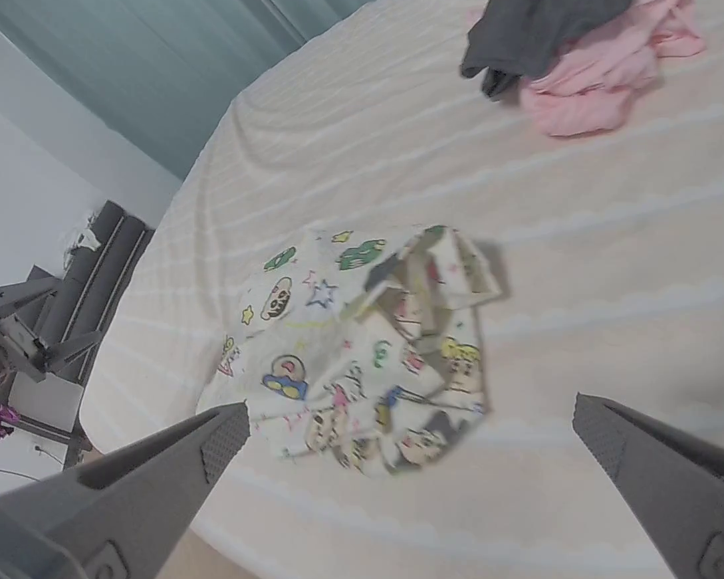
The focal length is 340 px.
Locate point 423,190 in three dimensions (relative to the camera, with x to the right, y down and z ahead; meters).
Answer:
(0.067, -0.108, 0.364)

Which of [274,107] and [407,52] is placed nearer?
[407,52]

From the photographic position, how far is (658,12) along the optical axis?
19.5 cm

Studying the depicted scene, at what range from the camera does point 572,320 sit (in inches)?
8.48

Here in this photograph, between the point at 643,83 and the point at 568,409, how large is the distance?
298 mm

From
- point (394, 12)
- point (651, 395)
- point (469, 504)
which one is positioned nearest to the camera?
point (651, 395)

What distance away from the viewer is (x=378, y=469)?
9.26 inches

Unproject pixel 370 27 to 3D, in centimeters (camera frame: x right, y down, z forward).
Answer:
(0.8, -72.0, 78.9)

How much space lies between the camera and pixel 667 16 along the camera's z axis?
197mm

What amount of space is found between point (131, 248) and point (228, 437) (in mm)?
2652

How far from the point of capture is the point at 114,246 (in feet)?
6.927

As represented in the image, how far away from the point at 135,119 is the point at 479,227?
8.396 feet

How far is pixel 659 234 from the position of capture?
19.1cm

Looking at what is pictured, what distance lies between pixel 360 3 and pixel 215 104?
1.052 meters

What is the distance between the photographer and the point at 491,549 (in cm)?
18.7

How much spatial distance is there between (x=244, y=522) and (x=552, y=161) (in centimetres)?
46.8

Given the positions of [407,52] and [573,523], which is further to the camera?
[407,52]

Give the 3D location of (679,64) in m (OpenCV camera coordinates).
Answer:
(0.316, -0.215, 0.208)

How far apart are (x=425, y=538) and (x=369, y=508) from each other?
0.165 feet

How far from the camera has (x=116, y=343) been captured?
839mm

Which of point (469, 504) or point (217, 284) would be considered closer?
point (469, 504)

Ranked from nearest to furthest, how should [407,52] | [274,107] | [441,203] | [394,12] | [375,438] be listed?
[375,438] < [441,203] < [407,52] < [394,12] < [274,107]

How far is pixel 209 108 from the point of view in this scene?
1.800m
